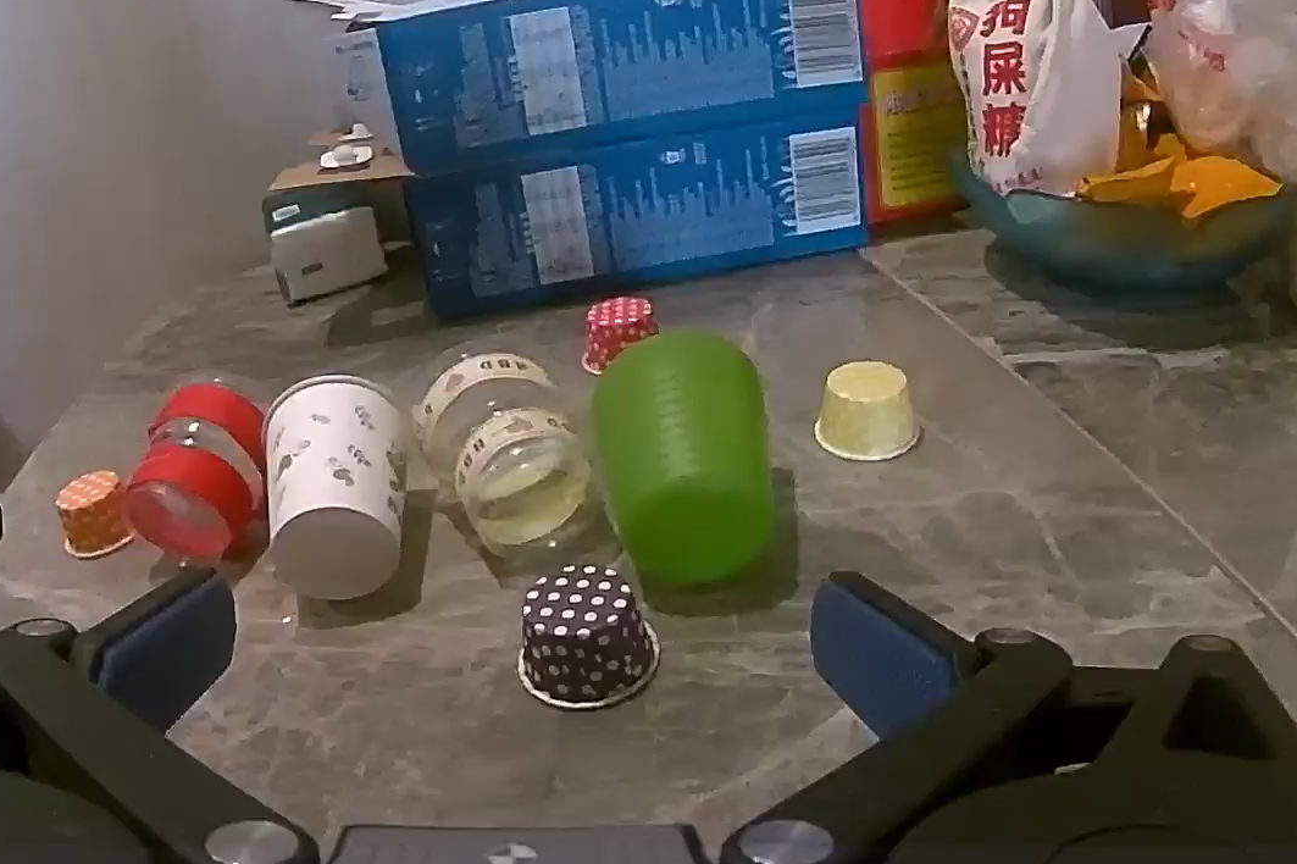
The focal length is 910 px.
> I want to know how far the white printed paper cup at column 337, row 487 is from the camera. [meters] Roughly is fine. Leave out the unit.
0.35
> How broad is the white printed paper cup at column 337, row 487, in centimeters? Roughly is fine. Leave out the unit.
6
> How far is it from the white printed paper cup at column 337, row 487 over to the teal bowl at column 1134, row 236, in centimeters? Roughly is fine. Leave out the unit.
42
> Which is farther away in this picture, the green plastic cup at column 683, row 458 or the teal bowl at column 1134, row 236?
teal bowl
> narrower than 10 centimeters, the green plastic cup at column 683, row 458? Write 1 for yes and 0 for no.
1
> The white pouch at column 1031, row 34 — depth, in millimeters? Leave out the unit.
441
